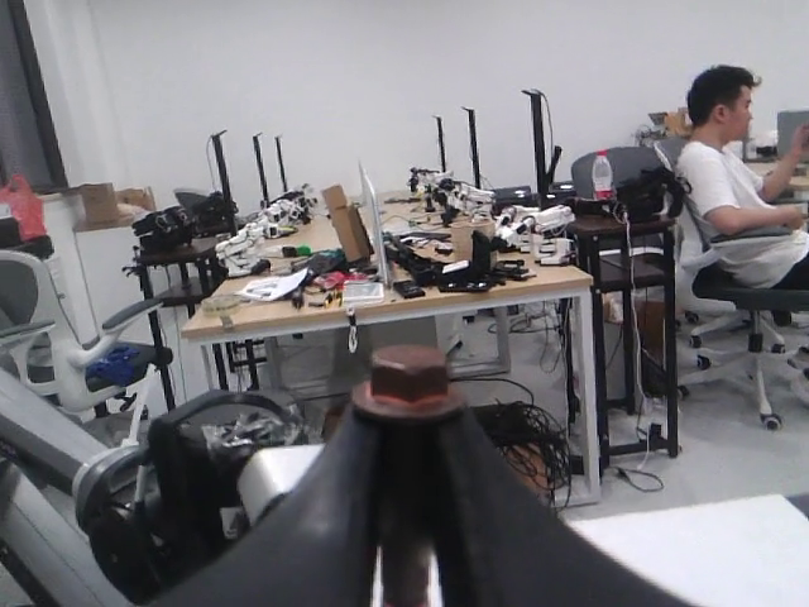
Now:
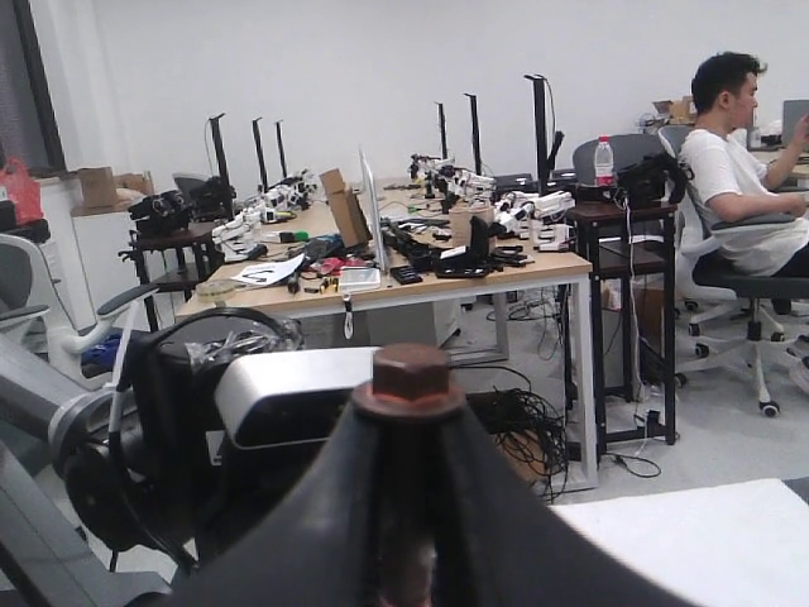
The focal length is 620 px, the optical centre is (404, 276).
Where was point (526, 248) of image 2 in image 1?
[527, 262]
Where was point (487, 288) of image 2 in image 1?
[489, 302]
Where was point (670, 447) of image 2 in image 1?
[673, 460]
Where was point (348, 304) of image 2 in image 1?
[352, 318]
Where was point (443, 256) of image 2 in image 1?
[445, 270]
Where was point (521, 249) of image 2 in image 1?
[522, 263]
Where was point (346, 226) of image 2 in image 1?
[349, 241]
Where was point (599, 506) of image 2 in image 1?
[603, 521]
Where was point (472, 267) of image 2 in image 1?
[474, 281]
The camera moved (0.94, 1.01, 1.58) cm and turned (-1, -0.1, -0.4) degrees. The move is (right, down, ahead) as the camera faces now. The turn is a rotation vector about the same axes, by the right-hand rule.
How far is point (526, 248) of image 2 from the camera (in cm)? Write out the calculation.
Match in image 1: (527, 262)
Lens distortion: small
Corrected for the turn = (527, 262) rotated by (1, 0.1, 0.4) degrees = (528, 252)
Parallax in y = 252 - 248 = 4 px, too small to triangulate
Depth ≈ 203.8 cm
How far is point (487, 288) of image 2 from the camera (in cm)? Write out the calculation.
Match in image 1: (489, 302)
Lens distortion: small
Corrected for the turn = (489, 302) rotated by (1, 0.1, 0.4) degrees = (490, 292)
Parallax in y = 292 - 288 = 4 px, too small to triangulate
Depth ≈ 176.8 cm
